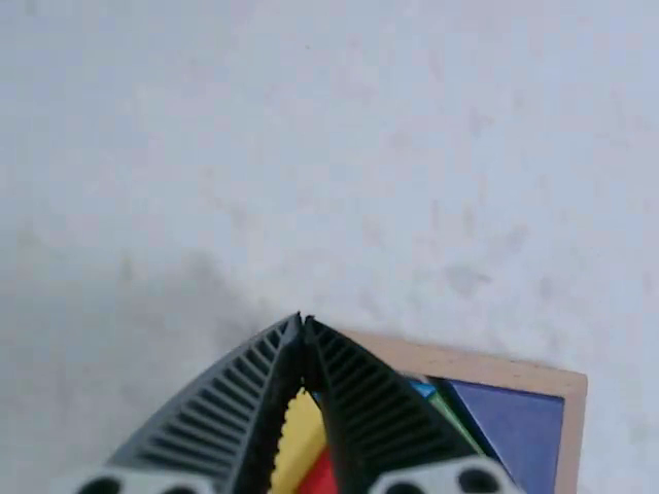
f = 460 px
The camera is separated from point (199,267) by 5.8 inches.
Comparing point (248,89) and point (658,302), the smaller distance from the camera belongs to point (248,89).
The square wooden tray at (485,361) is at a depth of 6.4 inches.
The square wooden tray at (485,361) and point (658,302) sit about 3.3 inches from each other.
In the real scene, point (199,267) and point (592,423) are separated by 6.0 inches, point to point.
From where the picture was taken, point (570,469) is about 6.4 inches away.
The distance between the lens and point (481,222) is 6.8 inches.
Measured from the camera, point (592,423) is 6.8 inches away.
